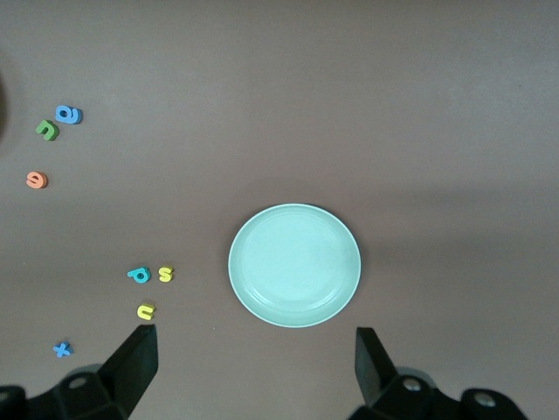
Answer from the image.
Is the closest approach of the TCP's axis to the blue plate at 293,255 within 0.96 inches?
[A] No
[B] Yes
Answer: [A] No
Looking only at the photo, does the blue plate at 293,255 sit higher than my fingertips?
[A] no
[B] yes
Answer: [B] yes
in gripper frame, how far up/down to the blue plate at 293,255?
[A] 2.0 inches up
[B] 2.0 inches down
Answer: [B] 2.0 inches down
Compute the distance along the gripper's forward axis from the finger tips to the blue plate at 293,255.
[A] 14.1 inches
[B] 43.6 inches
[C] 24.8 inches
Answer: [A] 14.1 inches
